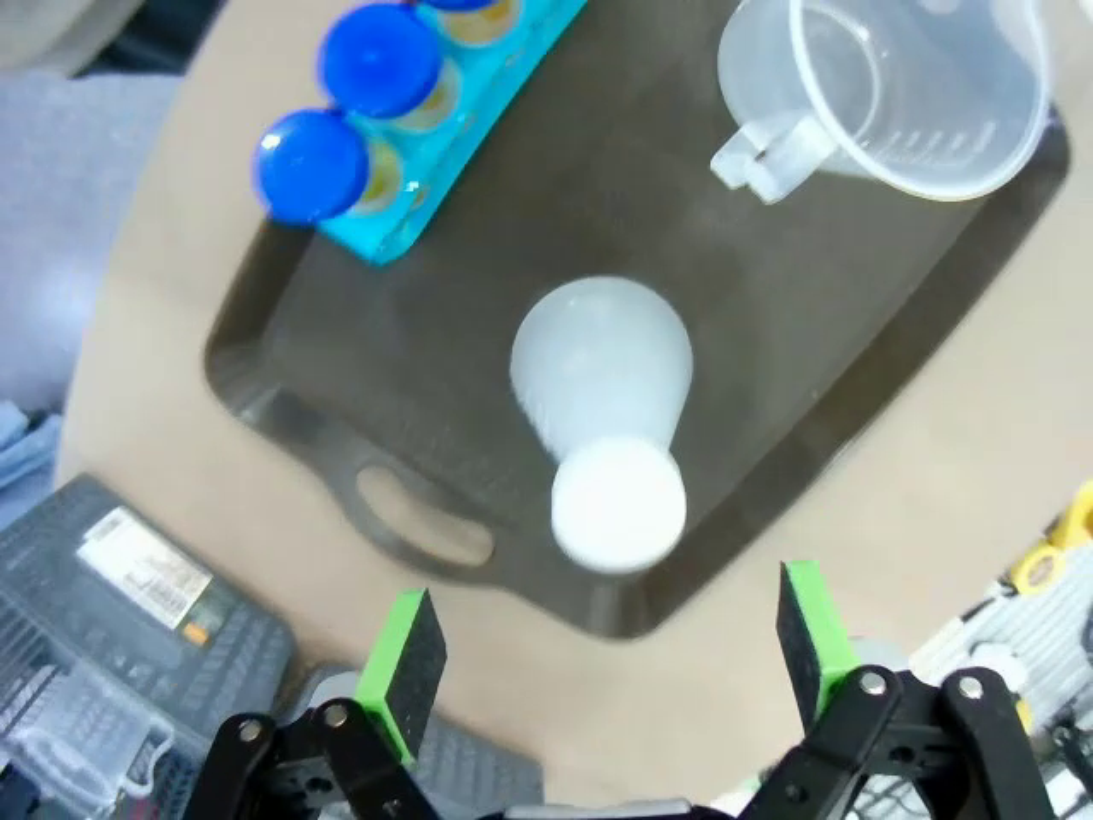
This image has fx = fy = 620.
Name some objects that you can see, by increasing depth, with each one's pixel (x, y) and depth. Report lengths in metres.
clear measuring cup: [936, 99]; 0.185 m
gray plastic tray: [123, 656]; 0.273 m
gray plastic tray: [805, 315]; 0.284 m
clear measuring cup: [84, 738]; 0.335 m

